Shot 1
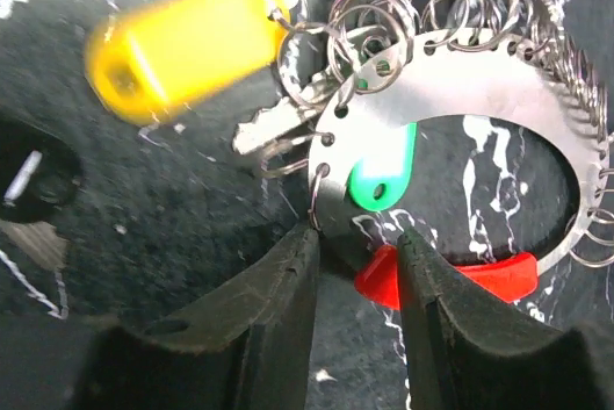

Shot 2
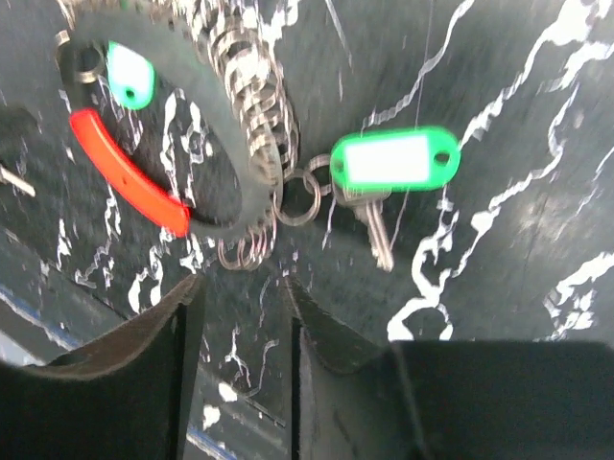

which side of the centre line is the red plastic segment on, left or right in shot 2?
left
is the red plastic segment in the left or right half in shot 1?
right
